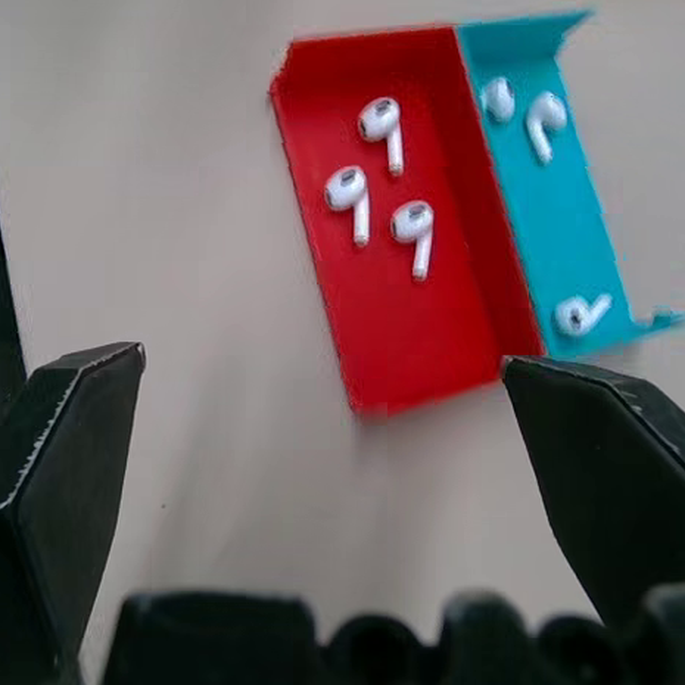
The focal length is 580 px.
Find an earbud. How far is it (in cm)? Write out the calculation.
Pixel: (379, 117)
Edges: (362, 138), (400, 135)
Size in the image = √((400 − 362)² + (138 − 135)²) = 38 px
Real size ≈ 1.7 cm
Distance from the camera = focal length × real size ÷ size in the image = 580 × 1.7 ÷ 38 = 25.9 cm
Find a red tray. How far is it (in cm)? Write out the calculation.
Pixel: (416, 342)
Edges: (309, 236), (497, 187)
Size in the image = √((497 − 309)² + (236 − 187)²) = 194 px
Real size ≈ 7.9 cm
Distance from the camera = focal length × real size ÷ size in the image = 580 × 7.9 ÷ 194 = 23.6 cm
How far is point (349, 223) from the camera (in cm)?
24.5
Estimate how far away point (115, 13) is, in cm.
23.5
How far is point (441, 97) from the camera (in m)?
0.25
